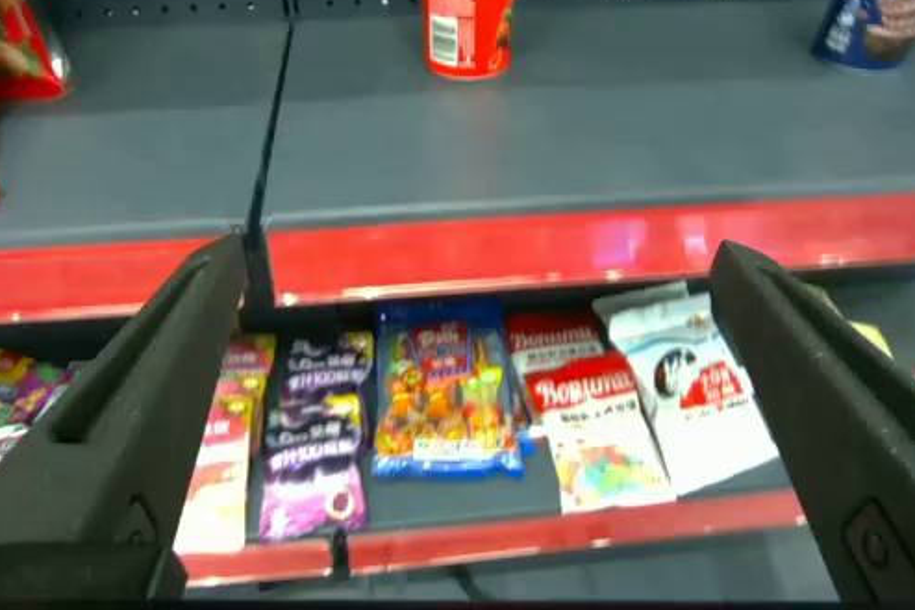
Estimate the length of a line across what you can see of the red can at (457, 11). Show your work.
True span ≈ 6.4 cm
Edge pixels: (423, 11), (512, 11)
Span in pixels = 512 − 423 = 89 px
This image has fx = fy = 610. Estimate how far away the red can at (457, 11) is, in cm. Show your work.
Depth = focal length × true span / span in pixels = 610 × 6.4 / 89 = 43.9 cm
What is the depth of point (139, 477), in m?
0.082
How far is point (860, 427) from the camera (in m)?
0.083
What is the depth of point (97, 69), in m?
0.488
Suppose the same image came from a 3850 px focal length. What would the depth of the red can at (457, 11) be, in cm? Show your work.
Depth = focal length × true span / span in pixels = 3850 × 6.4 / 89 = 276.9 cm
